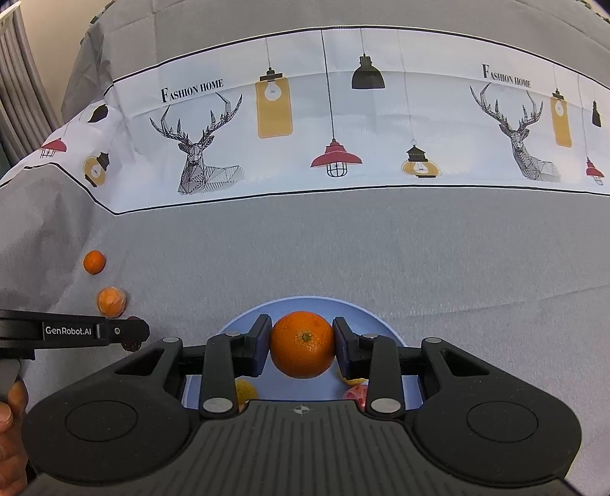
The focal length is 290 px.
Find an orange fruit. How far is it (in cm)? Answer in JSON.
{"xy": [301, 342], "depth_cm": 11.8}
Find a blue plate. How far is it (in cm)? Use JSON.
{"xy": [272, 384], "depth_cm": 23.8}
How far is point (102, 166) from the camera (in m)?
0.430
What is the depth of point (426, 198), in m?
0.376
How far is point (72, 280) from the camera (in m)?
0.356
